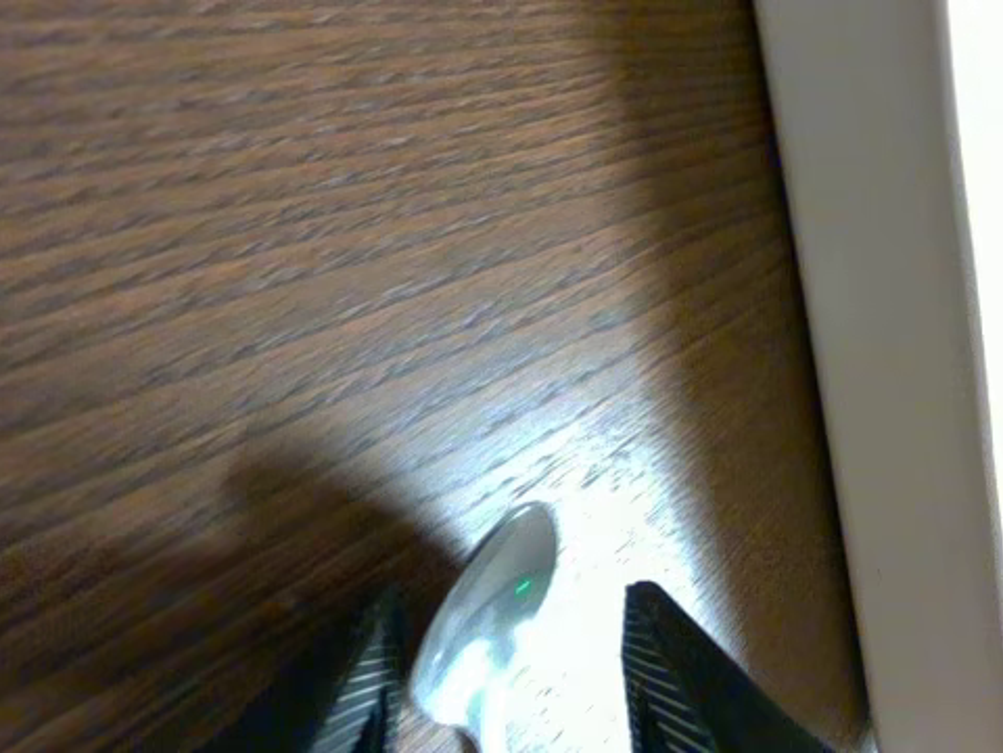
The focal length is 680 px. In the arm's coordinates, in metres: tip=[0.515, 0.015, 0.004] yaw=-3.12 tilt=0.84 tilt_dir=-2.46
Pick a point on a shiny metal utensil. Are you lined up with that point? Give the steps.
Shiny metal utensil: pixel (494, 603)
Going straight down, the gripper lands at: (475, 604)
Gap right in the picture: about 0.005 m
Gap up in the picture: about -0.001 m
Picture right, in the arm's axes = (cos(yaw), sin(yaw)) = (cos(-3.12), sin(-3.12)) = (-1.000, -0.022)
Picture up, in the arm's axes = (-sin(yaw), cos(yaw)) = (0.022, -1.000)
Move = gap right * picture right + gap up * picture up = 0.005 * (-1.000, -0.022) + (-0.001) * (0.022, -1.000) = (-0.005, 0.001) m
Goal = tip + move = (0.515, 0.015) + (-0.005, 0.001) = (0.510, 0.016) m
Length of the move = sqrt((-0.005)^2 + 0.001^2) = 0.005 m
Lined up (within 0.02 m)? 0.005 < 0.02, so yes
